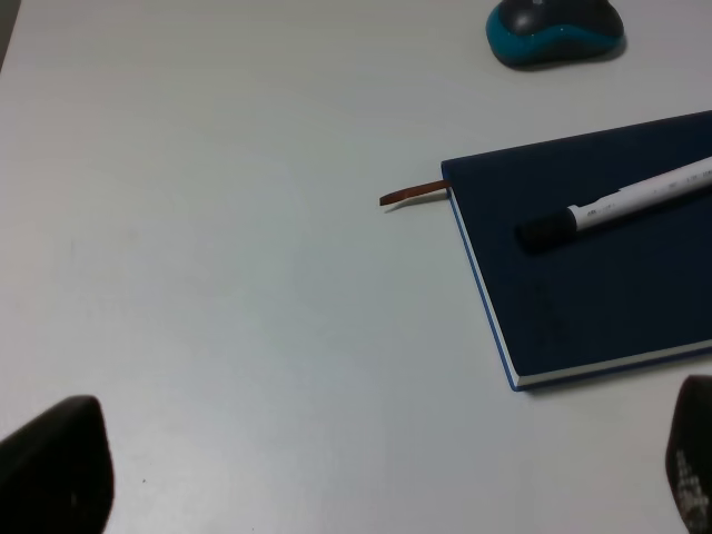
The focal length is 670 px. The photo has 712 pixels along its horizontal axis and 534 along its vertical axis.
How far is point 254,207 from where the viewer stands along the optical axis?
439 millimetres

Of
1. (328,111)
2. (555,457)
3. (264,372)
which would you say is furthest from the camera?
(328,111)

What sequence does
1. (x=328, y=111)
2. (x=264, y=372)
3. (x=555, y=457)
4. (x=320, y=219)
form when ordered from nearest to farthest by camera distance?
(x=555, y=457)
(x=264, y=372)
(x=320, y=219)
(x=328, y=111)

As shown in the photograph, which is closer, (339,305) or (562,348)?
(562,348)

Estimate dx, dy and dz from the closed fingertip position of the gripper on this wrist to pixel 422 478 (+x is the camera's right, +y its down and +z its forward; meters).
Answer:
(0.027, 0.075, 0.218)

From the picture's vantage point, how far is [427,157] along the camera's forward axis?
45.3cm

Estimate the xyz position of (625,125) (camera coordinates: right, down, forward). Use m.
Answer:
(0.178, -0.098, 0.459)

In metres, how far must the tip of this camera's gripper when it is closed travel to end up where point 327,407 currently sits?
0.245

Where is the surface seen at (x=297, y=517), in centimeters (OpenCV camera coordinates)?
(-3.2, 12.1, 33.4)

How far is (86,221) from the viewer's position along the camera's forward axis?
0.439 m

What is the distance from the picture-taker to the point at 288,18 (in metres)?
0.535

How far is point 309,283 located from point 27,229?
0.190 metres

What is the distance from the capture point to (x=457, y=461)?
0.345 meters

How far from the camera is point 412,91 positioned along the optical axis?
48.6 cm

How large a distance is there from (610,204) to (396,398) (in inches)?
6.52

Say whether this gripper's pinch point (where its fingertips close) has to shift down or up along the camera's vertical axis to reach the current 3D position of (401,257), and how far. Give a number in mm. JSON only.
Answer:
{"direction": "up", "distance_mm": 38}

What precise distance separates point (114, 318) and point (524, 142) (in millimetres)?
285

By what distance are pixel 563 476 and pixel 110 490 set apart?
11.43 inches

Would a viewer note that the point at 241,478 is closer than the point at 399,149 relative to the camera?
Yes

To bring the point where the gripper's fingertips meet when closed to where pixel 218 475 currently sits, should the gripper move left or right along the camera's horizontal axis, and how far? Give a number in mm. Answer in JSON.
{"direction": "left", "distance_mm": 77}

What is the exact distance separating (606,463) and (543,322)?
0.254m

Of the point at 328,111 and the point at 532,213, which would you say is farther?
the point at 328,111

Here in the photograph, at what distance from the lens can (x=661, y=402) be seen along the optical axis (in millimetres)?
355

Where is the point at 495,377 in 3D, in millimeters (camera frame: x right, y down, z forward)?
(73, 58, 368)

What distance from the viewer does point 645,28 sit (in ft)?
1.669

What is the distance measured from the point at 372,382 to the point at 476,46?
0.279 metres

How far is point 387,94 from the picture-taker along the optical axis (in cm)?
48.7
